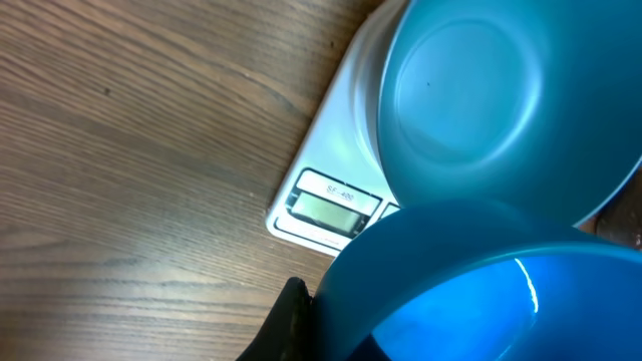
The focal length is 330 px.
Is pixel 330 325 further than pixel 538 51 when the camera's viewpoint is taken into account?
No

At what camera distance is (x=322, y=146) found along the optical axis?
22.8cm

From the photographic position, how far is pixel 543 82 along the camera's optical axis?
21.9 cm

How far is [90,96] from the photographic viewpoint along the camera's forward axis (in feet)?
0.682

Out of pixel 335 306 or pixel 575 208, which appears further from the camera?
pixel 575 208

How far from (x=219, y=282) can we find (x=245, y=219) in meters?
0.061

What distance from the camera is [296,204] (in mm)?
242

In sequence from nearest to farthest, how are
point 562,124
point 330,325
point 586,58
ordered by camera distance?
point 330,325
point 586,58
point 562,124

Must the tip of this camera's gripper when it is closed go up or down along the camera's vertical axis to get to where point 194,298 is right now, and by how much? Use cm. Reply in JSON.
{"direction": "down", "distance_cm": 6.3}

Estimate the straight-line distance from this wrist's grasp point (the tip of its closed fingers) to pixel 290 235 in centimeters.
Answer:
15.9

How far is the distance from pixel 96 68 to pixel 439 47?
0.216 metres

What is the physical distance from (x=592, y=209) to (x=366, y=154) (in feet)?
0.461

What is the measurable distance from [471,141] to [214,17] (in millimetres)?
195

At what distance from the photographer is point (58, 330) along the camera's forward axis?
0.253m

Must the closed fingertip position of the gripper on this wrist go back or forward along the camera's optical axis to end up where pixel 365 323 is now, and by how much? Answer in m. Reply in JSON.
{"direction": "back", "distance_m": 0.037}

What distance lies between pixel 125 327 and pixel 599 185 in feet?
1.165

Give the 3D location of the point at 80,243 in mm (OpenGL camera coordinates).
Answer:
(-176, -45, -235)

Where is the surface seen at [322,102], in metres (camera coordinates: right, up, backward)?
(0.000, 0.055, -0.227)

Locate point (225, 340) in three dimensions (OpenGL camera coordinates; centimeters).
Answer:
(-8.7, -14.1, -28.8)

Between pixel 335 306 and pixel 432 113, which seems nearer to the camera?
pixel 335 306

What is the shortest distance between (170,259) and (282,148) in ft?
0.406

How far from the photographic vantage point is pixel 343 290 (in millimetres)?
71

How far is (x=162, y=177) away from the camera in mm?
233

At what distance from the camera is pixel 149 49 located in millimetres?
207

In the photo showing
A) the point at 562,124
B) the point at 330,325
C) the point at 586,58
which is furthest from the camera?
the point at 562,124

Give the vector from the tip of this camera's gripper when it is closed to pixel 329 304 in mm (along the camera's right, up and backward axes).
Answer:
(2, 6, 23)

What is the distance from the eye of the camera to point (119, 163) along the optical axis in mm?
224
